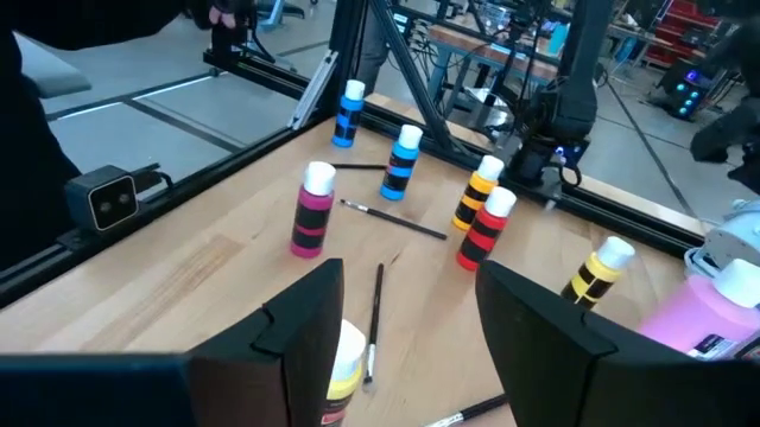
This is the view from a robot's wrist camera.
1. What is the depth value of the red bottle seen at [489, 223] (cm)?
41.2 cm
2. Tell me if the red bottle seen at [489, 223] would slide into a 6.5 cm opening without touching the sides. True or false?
true
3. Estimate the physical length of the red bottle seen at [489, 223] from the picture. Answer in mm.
102 mm
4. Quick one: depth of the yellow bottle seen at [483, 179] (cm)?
46.7 cm
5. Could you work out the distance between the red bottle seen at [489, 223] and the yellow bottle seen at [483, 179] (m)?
0.076 m
